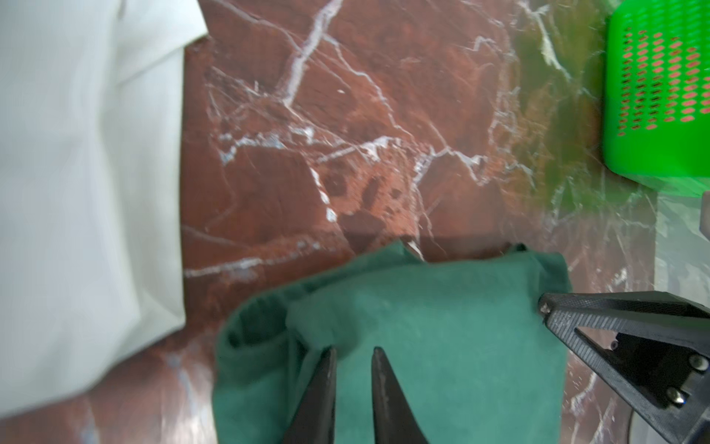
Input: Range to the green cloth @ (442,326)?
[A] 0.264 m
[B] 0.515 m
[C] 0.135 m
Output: C
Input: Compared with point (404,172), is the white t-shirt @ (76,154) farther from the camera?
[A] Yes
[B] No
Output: B
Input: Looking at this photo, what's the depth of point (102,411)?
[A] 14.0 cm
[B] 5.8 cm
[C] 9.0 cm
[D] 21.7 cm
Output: C
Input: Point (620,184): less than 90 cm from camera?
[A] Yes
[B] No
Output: A
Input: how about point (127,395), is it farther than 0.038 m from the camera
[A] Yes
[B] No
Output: A
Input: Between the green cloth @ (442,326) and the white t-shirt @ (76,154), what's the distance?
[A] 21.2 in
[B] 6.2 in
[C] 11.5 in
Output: B
